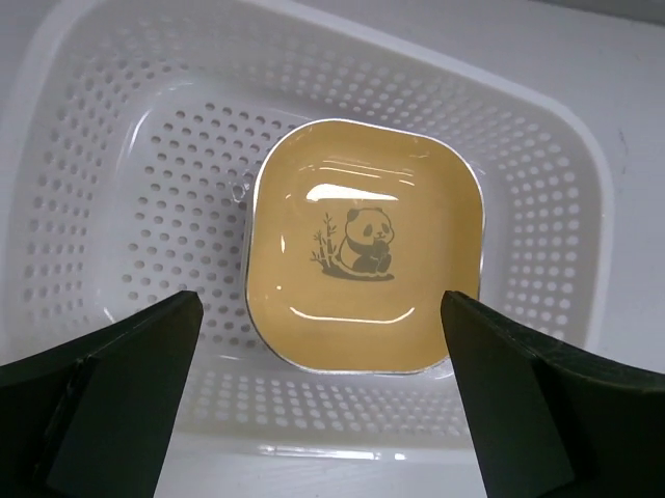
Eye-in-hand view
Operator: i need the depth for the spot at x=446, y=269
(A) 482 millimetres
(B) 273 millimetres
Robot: B
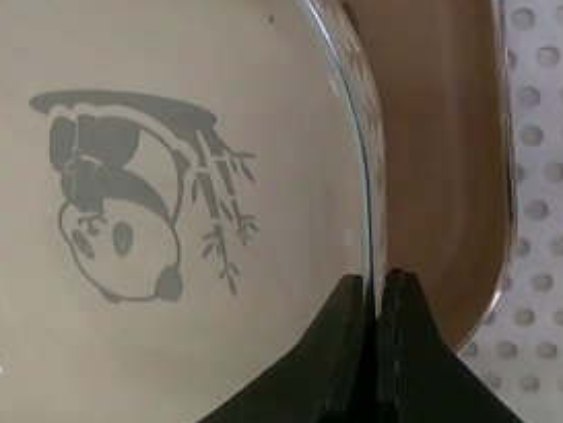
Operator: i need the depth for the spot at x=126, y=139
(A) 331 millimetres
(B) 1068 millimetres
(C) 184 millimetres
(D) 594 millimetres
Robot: C
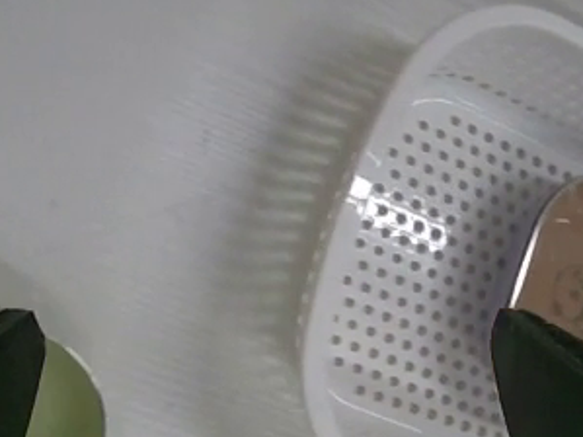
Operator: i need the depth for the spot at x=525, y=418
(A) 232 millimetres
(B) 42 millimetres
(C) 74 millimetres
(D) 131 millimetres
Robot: D
